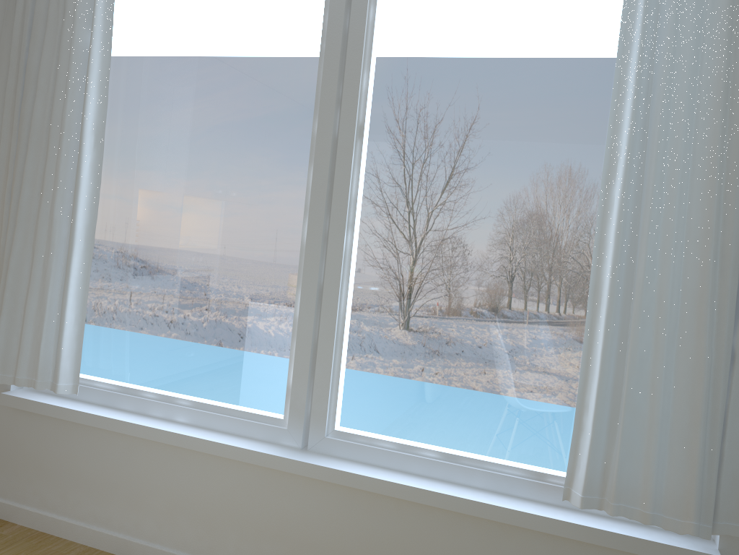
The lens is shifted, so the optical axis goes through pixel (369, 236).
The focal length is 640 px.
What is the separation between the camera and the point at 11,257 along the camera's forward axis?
260cm

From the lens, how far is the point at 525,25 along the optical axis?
7.20ft

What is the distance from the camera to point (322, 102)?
239 cm

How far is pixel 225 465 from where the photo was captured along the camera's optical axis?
240 centimetres

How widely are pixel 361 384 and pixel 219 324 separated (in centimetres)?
63

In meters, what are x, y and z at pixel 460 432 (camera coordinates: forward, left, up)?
(2.22, -0.32, -0.68)

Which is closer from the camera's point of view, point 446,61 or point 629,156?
point 629,156

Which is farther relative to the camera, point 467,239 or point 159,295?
point 159,295

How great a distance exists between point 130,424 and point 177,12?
1.67m

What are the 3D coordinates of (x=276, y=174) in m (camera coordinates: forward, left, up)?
(2.48, 0.36, 0.24)

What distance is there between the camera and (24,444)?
2716mm

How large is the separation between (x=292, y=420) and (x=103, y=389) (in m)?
0.88

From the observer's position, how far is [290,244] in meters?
2.45

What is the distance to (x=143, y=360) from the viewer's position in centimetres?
265

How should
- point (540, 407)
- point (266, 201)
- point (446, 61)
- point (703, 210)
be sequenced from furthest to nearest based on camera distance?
point (266, 201)
point (446, 61)
point (540, 407)
point (703, 210)

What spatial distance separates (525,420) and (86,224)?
1858 millimetres

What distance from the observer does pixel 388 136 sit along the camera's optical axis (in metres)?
2.34

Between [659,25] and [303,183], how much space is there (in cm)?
131

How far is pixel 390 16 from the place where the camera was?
7.71 feet

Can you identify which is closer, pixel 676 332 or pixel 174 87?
pixel 676 332

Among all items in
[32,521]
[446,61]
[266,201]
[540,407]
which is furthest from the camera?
[32,521]

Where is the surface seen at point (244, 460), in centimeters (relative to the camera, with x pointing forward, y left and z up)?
(233, 46, -81)

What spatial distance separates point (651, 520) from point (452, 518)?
0.63 metres
